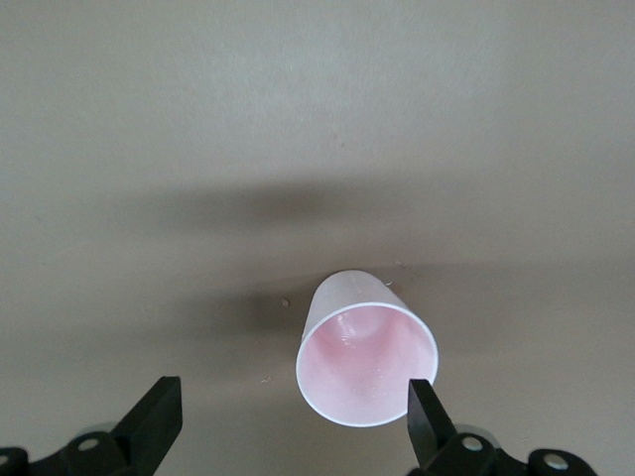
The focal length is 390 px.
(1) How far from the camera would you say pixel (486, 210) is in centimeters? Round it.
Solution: approximately 27 cm
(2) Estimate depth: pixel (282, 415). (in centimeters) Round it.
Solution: approximately 31 cm
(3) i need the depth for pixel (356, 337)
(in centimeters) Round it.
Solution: approximately 28 cm
